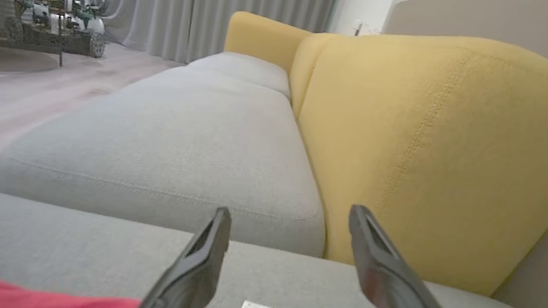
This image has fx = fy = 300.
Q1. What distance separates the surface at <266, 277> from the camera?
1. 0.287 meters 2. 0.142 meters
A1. 1

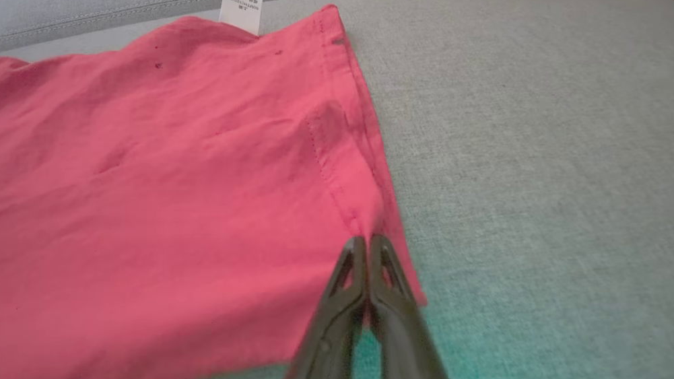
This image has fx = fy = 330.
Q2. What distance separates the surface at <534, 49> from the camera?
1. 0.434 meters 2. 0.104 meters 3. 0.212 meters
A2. 3

